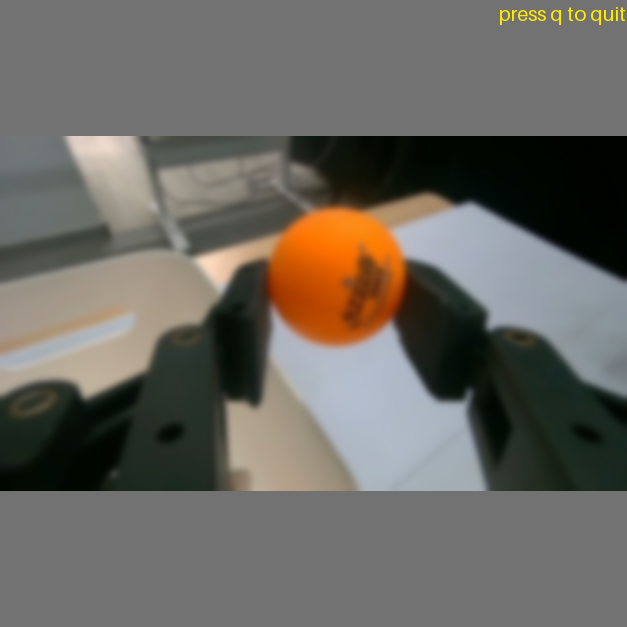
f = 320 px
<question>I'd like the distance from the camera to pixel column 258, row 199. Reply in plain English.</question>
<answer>Pixel column 258, row 199 sits about 2.038 m away.</answer>
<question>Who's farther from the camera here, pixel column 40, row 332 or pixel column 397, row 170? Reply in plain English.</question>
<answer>Pixel column 397, row 170 sits farther back.</answer>
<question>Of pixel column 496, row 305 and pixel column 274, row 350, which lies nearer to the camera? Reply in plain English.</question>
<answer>It looks like pixel column 274, row 350 is nearer.</answer>
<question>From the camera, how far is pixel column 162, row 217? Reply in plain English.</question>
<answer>The depth is 1.670 m.</answer>
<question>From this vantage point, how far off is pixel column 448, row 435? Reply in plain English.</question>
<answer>0.293 m.</answer>
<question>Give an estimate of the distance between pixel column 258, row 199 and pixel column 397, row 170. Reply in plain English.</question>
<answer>Around 0.893 m, point to point.</answer>
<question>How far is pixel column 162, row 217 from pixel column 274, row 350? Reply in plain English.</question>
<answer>Around 1.619 m, point to point.</answer>
